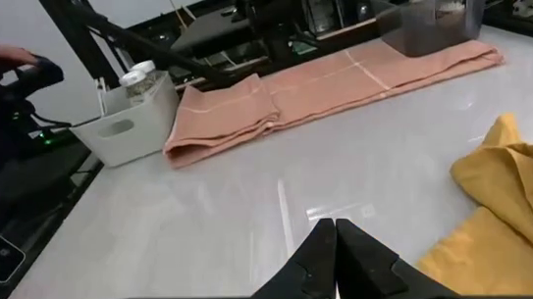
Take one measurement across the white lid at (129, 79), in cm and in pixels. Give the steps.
Physical span ≈ 4.3 cm
Edges: (120, 84), (143, 72)
Span in the image = √((143 - 120)² + (84 - 72)²) = 26 px
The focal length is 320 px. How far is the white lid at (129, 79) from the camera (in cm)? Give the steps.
Distance from the camera = focal length × physical span / span in the image = 320 × 4.3 / 26 = 52.9 cm
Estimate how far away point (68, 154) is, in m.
0.665
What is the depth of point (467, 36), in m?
0.514
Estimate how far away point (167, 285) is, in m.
0.284
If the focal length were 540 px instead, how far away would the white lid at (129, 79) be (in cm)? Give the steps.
Distance from the camera = focal length × physical span / span in the image = 540 × 4.3 / 26 = 89.3 cm
